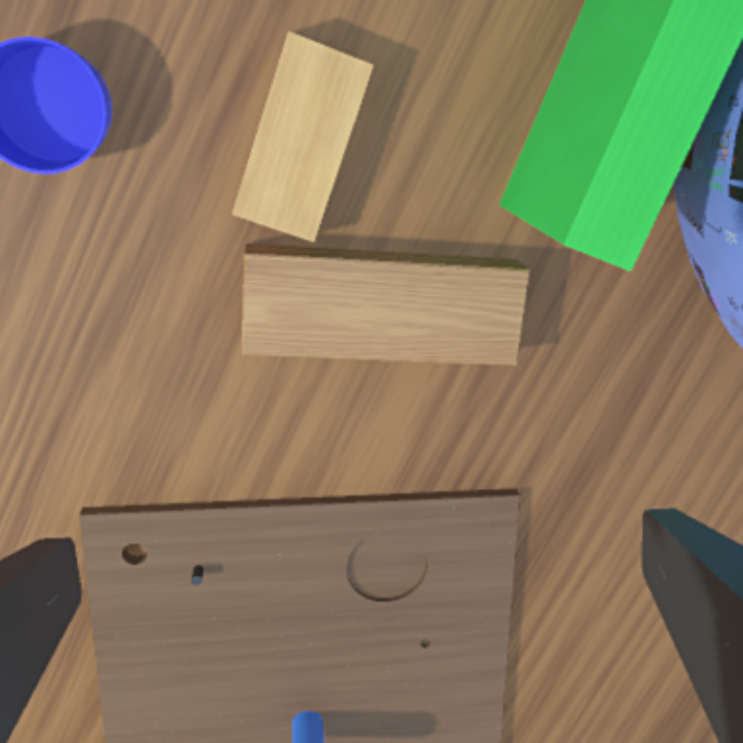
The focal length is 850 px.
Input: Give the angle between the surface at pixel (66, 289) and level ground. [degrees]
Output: 0
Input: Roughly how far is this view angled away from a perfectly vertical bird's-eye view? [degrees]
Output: 20
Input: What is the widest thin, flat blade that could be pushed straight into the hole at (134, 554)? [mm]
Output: 12
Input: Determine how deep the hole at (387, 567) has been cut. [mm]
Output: 3
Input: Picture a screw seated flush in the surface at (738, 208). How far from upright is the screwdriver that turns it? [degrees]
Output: 87
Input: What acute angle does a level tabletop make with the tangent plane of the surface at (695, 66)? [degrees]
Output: 0
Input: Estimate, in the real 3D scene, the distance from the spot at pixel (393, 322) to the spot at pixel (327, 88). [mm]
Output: 102
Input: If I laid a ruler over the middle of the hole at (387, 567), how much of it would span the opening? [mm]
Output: 42
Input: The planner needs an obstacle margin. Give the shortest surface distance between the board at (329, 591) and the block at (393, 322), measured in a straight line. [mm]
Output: 75
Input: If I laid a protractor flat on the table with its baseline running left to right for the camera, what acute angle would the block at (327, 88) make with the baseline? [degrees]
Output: 70
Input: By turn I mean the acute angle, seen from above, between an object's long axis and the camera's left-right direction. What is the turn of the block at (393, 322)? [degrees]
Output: 4
